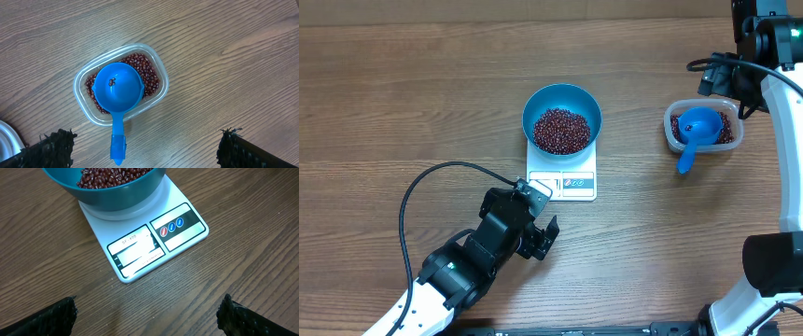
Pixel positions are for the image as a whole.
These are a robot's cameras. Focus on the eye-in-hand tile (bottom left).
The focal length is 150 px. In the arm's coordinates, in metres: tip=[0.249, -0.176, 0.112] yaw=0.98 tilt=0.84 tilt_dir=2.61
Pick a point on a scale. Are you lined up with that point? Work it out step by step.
Scale: at (140, 252)
Spot straight below the gripper: (154, 309)
Offset right in the picture ~ -0.020 m
Offset up in the picture ~ 0.077 m
Picture right, in the arm's axes = (cos(yaw), sin(yaw)) = (cos(0.98), sin(0.98)) = (0.557, 0.830)
Picture up, in the arm's axes = (-sin(yaw), cos(yaw)) = (-0.830, 0.557)
Move = offset right * picture right + offset up * picture up = -0.020 * (0.557, 0.830) + 0.077 * (-0.830, 0.557) = (-0.075, 0.026) m
New position = tip + move = (0.249, -0.176) + (-0.075, 0.026) = (0.174, -0.150) m
Length of the move = sqrt((-0.075)**2 + 0.026**2) = 0.079 m
Lined up (within 0.02 m)? 0.079 >= 0.02, so no
